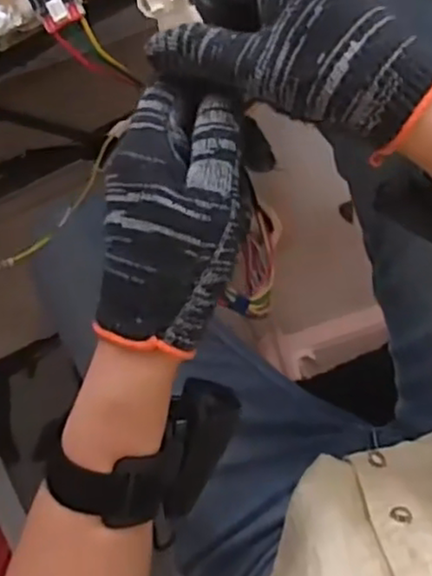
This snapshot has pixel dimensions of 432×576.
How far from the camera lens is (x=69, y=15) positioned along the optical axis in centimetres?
31.2

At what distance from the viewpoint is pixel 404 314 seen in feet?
1.64

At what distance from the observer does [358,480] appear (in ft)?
1.43

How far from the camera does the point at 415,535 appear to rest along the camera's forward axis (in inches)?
14.42

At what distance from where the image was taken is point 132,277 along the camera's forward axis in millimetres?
310

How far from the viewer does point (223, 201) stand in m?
0.30

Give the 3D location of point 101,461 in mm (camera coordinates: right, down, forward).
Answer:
(-52, 76, 337)

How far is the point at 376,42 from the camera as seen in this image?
0.895ft

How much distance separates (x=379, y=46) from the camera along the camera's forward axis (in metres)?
0.27

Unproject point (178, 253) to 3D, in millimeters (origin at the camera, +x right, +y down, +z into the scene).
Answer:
(-16, -17, 302)

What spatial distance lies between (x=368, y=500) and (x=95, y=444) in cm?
16.4

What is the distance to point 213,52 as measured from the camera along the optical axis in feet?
0.97

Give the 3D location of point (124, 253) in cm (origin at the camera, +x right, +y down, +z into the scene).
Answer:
(-4.1, -1.7, 31.1)
